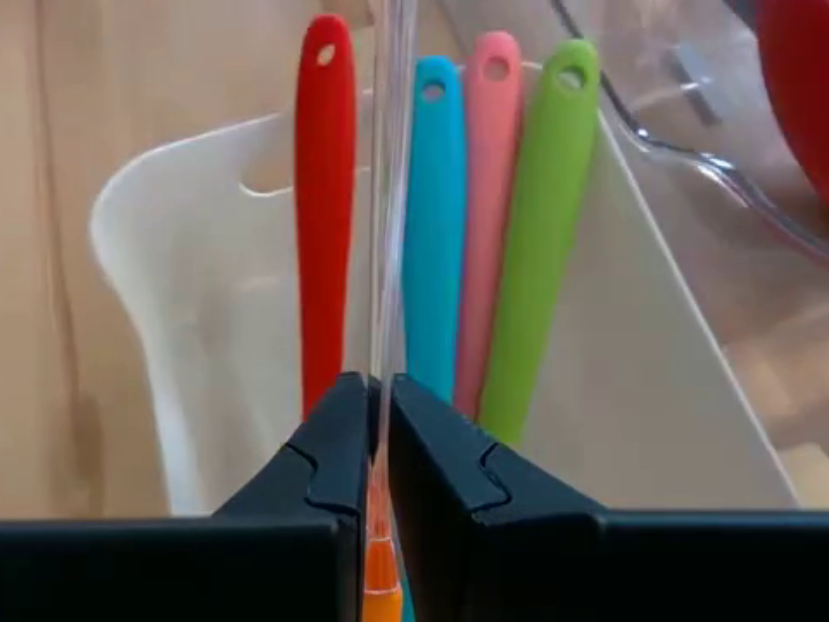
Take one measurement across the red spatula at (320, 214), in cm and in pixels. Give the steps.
Real span: about 1.5 cm
Endpoints: (296, 214), (351, 215)
Span in the image = sqrt((351 - 296)^2 + (215 - 214)^2) = 55 px
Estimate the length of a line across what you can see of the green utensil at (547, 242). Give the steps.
Real span: about 1.7 cm
Endpoints: (507, 235), (570, 247)
Span in the image = sqrt((570 - 507)^2 + (247 - 235)^2) = 64 px
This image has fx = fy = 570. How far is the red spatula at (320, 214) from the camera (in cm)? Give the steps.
Depth = focal length * real span / span in the image = 570 * 1.5 / 55 = 15.5 cm
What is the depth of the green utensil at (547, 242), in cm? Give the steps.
Depth = focal length * real span / span in the image = 570 * 1.7 / 64 = 15.1 cm
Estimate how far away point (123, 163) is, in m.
0.26
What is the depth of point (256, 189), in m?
0.18
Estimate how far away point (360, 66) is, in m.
0.27
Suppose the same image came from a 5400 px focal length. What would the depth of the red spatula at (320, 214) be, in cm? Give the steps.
Depth = focal length * real span / span in the image = 5400 * 1.5 / 55 = 147.3 cm
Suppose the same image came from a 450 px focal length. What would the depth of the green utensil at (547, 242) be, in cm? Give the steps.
Depth = focal length * real span / span in the image = 450 * 1.7 / 64 = 12.0 cm
